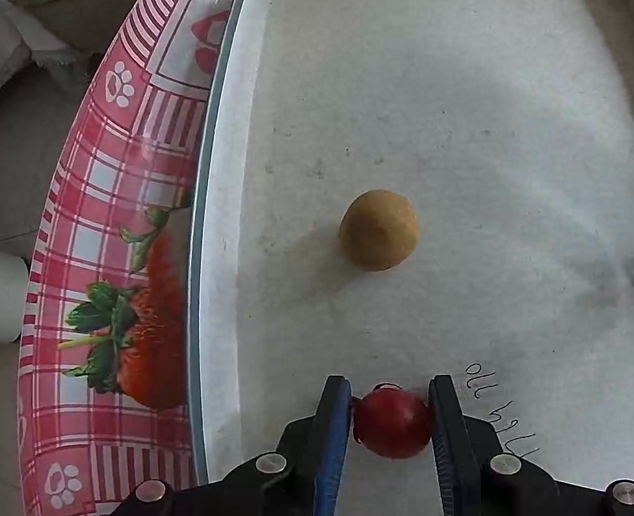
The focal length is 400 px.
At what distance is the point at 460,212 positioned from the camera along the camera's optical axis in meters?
0.135

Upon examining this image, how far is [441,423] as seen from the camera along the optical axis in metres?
0.087

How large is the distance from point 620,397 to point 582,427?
0.019m

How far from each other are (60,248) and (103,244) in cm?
2.1

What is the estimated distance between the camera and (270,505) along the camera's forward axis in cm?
6.6

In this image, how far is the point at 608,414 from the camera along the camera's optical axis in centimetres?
10.7

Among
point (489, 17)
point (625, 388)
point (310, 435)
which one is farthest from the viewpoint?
point (489, 17)

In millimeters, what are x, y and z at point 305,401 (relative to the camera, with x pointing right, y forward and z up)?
(-5, 132, -49)

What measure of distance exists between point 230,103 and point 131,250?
6.8 cm

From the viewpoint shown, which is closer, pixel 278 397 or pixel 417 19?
pixel 278 397

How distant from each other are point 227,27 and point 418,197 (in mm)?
102

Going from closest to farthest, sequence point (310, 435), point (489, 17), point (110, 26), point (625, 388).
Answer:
point (310, 435) → point (625, 388) → point (489, 17) → point (110, 26)

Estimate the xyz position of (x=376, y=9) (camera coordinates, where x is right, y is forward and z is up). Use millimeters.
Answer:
(23, 166, 121)

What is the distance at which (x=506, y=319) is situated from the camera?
0.404 feet

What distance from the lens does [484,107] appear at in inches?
5.63

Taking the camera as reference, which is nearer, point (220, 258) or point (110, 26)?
point (220, 258)

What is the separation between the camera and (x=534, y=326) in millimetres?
121

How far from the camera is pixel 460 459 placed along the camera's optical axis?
0.073 meters

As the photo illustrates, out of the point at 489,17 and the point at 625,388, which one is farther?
the point at 489,17

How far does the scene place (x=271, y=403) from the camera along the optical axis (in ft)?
0.442

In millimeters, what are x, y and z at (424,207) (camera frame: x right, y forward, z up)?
(38, 138, 18)

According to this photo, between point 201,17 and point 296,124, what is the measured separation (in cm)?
8.6

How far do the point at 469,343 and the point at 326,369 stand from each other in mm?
49
